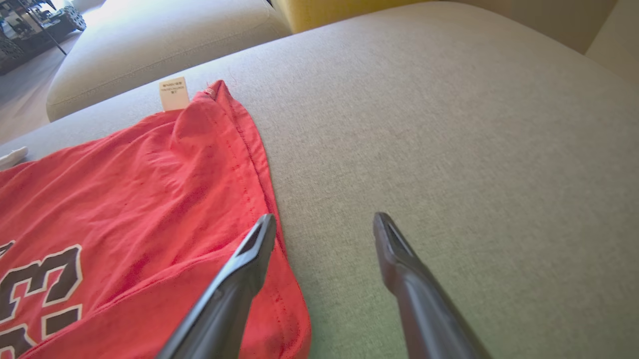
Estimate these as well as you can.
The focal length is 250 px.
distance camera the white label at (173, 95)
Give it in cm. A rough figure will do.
The camera is 25 cm from the white label at (173, 95).
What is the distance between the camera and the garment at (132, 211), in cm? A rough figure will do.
Estimated at 18 cm.
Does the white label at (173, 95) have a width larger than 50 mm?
nope
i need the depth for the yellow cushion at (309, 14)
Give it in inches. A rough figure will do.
Approximately 18 in.
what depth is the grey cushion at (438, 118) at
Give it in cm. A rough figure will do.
Roughly 20 cm from the viewpoint.
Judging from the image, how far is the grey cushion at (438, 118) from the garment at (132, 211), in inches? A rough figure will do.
It's about 10 in.
